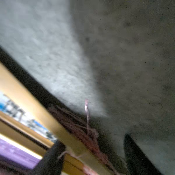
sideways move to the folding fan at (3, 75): 2 in left
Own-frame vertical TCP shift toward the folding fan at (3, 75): up
